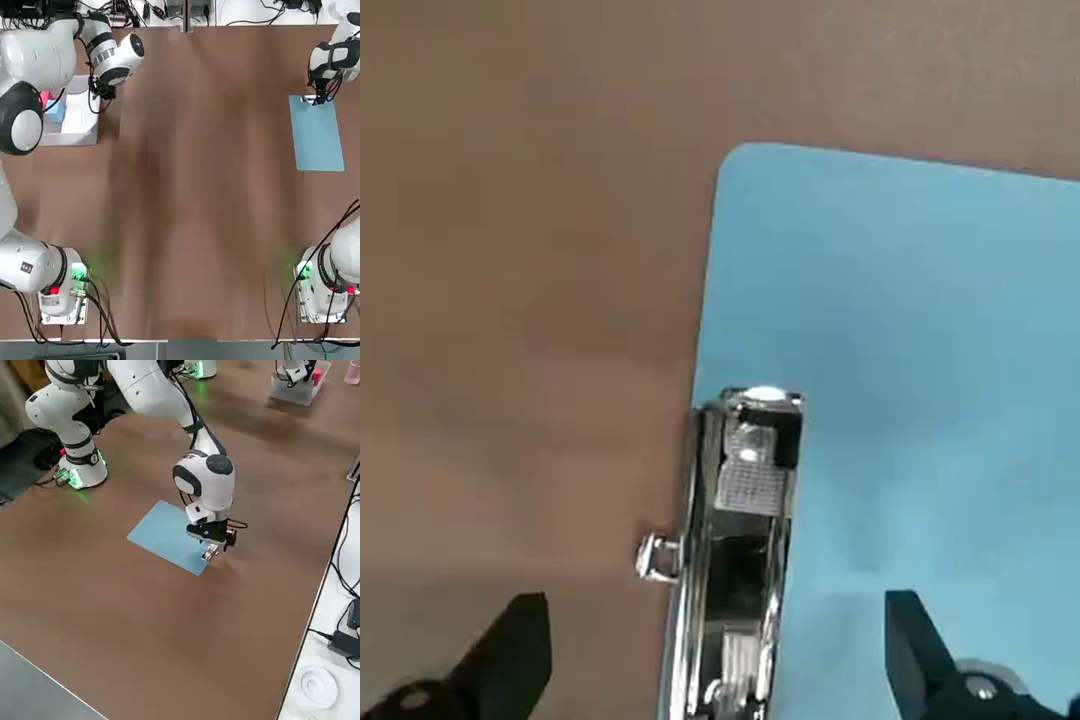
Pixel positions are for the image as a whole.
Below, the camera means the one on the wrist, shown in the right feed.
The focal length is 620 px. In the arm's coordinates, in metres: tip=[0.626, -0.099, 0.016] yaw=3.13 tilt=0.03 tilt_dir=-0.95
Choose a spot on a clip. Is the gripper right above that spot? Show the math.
Clip: pixel (739, 563)
Where the gripper would land: (721, 600)
Offset right in the image ≈ 0.005 m
Offset up in the image ≈ 0.010 m
Image right, in the arm's axes = (cos(yaw), sin(yaw)) = (cos(3.13), sin(3.13)) = (-1.000, 0.012)
Image up, in the arm's axes = (-sin(yaw), cos(yaw)) = (-0.012, -1.000)
Move = offset right × image right + offset up × image up = 0.005 × (-1.000, 0.012) + 0.010 × (-0.012, -1.000) = (-0.005, -0.010) m
New position = tip + move = (0.626, -0.099) + (-0.005, -0.010) = (0.621, -0.109) m
Distance to move = √((-0.005)² + (-0.010)²) = 0.011 m
Lined up (within 0.02 m)? 0.011 < 0.02, so yes
